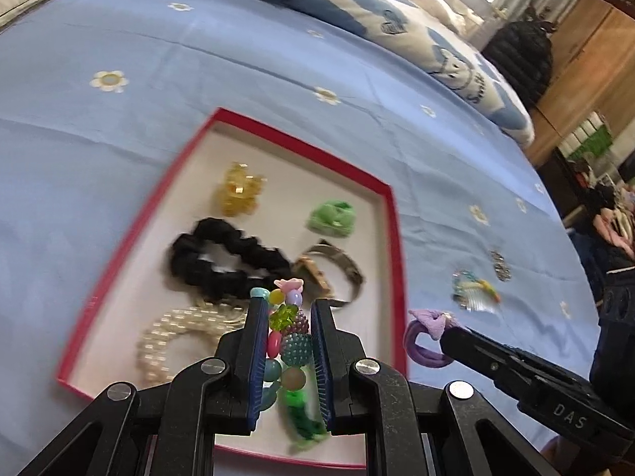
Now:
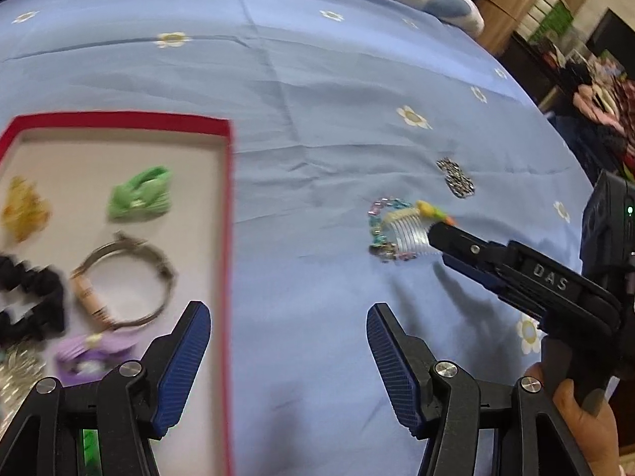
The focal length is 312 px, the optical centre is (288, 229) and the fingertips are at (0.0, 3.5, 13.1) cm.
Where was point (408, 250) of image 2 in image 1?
[472, 305]
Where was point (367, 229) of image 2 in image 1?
[452, 285]
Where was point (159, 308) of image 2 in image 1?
[349, 300]
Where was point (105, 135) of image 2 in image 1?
[295, 159]
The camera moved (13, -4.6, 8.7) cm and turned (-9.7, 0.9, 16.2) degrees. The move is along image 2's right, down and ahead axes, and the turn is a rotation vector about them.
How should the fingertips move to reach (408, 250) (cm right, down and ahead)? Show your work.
In image 1: (472, 305)
Lens distortion: too large to triangulate
Estimated depth ≈ 24.7 cm
Right of the camera ≈ 10.0 cm
Down from the camera ≈ 1.7 cm
From the fingertips = (right, down, depth) − fingertips = (10.0, 1.7, 24.7) − (0.0, 3.5, 13.1) = (10.0, -1.8, 11.6) cm
Is that point where the fingertips would close? no
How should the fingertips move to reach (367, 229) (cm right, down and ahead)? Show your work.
In image 1: (452, 285)
Lens distortion: too large to triangulate
Estimated depth ≈ 24.8 cm
Right of the camera ≈ 6.5 cm
Down from the camera ≈ 0.0 cm
From the fingertips = (right, down, depth) − fingertips = (6.5, 0.0, 24.8) − (0.0, 3.5, 13.1) = (6.5, -3.5, 11.7) cm
Is that point where the fingertips would close? no
